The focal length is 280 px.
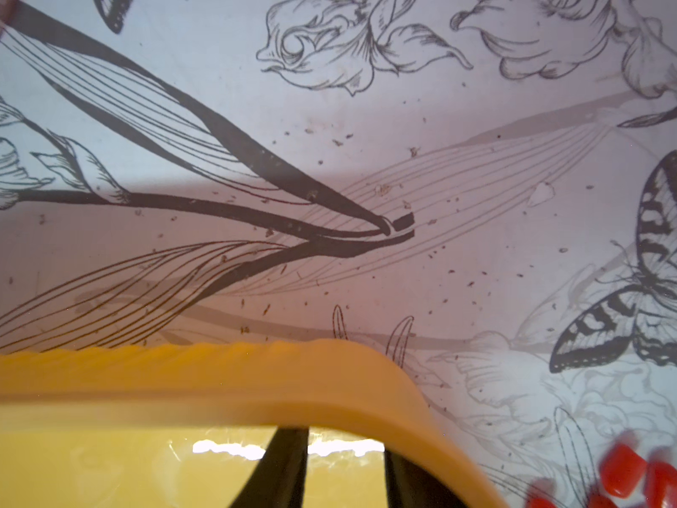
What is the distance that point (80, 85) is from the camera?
4.90 inches

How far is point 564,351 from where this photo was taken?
0.377 feet

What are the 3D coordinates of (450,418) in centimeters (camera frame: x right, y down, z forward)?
(4.8, 6.5, 12.1)

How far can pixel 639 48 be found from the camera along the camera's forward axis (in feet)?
0.34

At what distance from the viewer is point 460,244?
11.5 cm

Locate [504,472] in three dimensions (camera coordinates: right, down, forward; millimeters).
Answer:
(71, 87, 121)

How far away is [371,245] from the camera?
11.9 cm

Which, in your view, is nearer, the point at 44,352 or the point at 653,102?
the point at 653,102

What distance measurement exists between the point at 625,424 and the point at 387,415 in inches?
4.30

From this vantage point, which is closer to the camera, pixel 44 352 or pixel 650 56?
pixel 650 56

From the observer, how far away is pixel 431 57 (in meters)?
0.11

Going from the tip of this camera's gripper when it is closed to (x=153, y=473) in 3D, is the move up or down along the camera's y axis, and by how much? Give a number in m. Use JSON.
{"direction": "down", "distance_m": 0.042}

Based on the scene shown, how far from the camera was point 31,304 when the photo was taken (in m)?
0.13

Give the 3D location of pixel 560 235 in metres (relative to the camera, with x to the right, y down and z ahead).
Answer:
(0.089, -0.007, 0.112)

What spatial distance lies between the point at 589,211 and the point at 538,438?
9.0 centimetres

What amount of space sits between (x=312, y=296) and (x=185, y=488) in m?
0.10

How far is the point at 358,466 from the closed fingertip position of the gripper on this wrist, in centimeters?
4.4

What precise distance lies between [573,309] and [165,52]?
196 millimetres

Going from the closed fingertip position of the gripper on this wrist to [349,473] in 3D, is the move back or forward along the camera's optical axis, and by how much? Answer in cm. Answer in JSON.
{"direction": "forward", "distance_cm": 2.7}

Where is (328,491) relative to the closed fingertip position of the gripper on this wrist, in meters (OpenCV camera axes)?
(-0.008, 0.046, 0.028)

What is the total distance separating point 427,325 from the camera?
0.390ft

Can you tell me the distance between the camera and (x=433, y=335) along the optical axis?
119 millimetres

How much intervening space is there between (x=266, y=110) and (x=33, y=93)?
4.06 inches

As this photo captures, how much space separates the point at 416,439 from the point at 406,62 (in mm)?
122
